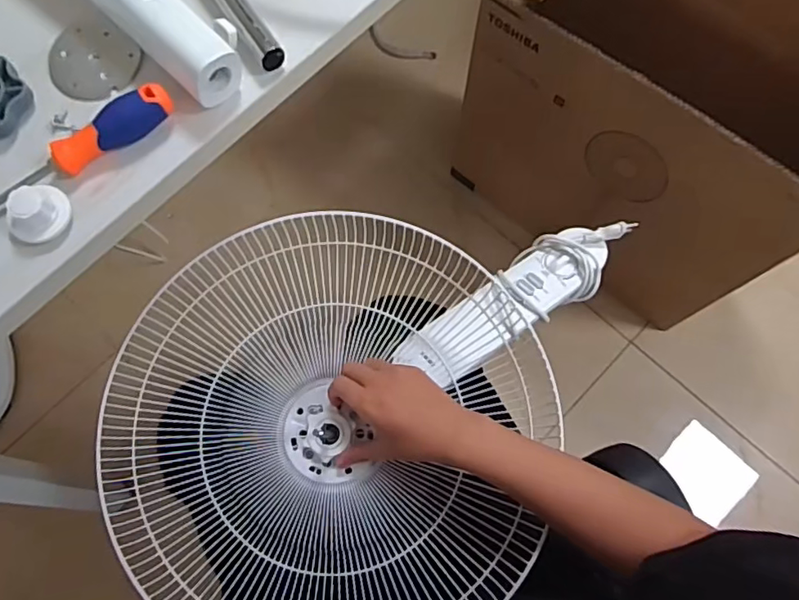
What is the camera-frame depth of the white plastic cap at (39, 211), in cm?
45.3
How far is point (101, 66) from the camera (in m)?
0.50
